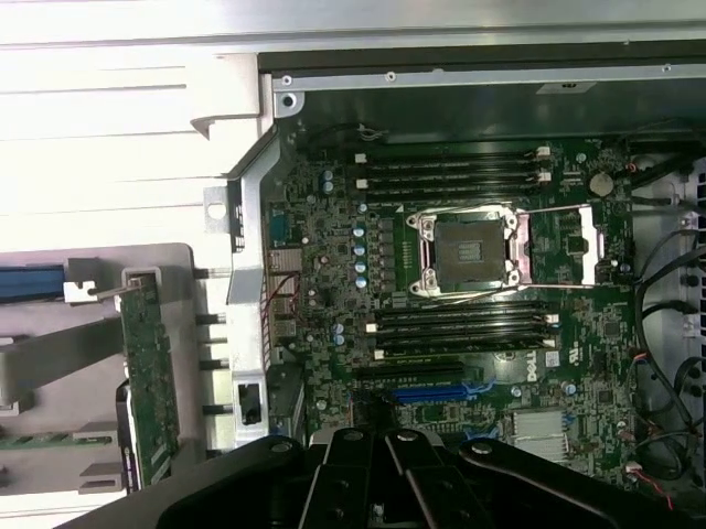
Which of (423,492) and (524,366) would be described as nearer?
(423,492)

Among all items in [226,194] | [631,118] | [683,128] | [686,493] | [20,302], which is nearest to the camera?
[226,194]

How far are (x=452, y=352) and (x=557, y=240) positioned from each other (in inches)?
5.07

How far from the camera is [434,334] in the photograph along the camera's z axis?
361 mm

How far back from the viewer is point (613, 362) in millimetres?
368

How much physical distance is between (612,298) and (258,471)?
1.206ft

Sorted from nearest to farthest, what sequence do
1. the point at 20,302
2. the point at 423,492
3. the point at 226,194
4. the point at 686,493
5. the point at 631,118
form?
1. the point at 423,492
2. the point at 226,194
3. the point at 20,302
4. the point at 631,118
5. the point at 686,493

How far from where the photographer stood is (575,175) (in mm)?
362

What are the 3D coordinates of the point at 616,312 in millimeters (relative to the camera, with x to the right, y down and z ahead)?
(225, 37, 367)

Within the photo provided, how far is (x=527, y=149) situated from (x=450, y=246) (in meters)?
0.102

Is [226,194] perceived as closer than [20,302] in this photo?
Yes

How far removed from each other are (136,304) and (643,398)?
42.6cm

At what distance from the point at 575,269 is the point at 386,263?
0.161 meters

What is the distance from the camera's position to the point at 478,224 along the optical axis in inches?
14.10

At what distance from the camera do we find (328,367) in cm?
36.1

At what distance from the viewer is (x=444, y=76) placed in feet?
0.684

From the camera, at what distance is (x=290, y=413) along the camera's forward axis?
10.19 inches

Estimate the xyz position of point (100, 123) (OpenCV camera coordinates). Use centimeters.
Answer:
(-21.5, -12.5, 36.8)

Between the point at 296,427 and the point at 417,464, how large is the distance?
206 millimetres

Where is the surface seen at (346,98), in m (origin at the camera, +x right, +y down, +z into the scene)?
(-0.003, -0.088, 0.223)

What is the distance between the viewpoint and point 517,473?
90mm

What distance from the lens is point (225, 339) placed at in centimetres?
37.8
